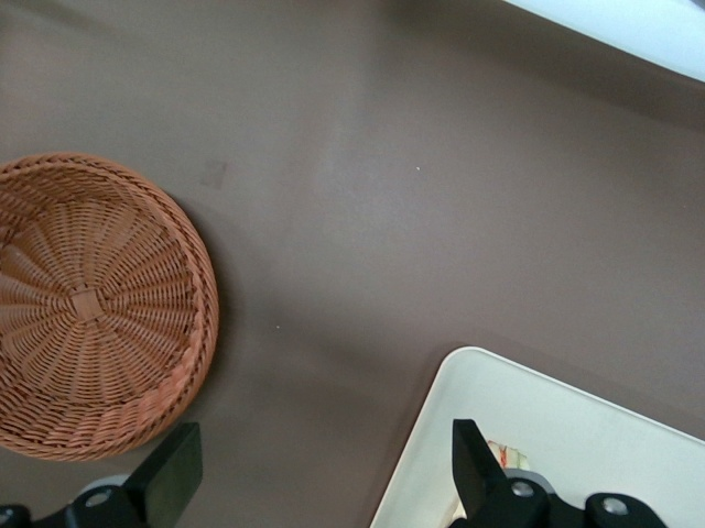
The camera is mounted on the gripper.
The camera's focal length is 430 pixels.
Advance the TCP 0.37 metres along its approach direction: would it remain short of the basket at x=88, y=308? No.
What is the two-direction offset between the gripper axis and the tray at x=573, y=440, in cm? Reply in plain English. To center the tray at x=573, y=440 on the tool axis, the gripper moves 24.4 centimetres to the right and 17.4 centimetres down.
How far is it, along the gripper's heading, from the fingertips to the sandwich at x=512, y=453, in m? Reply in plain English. Depth-wise, along the approach, the sandwich at x=512, y=453 lies in front of the fingers by 0.258 metres.
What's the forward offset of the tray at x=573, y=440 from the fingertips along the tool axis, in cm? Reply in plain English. The tray at x=573, y=440 lies ahead of the gripper tips, along the gripper axis, by 25.9 centimetres.
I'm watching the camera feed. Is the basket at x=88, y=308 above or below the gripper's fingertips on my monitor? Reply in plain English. In the photo, the basket at x=88, y=308 is above the gripper's fingertips.
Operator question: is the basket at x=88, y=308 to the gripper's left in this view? Yes.
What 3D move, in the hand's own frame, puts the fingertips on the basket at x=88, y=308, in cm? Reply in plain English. In the gripper frame, the offset from the fingertips to the basket at x=88, y=308 is 26.7 centimetres to the left, 3.5 centimetres down and 28.3 centimetres forward.
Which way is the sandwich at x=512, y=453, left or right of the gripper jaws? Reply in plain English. Compared with the jaws, the sandwich at x=512, y=453 is off to the right.
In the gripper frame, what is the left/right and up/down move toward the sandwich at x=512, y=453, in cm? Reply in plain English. The alignment correction needed for the sandwich at x=512, y=453 in the gripper's frame is 18.0 centimetres to the right and 18.8 centimetres down.
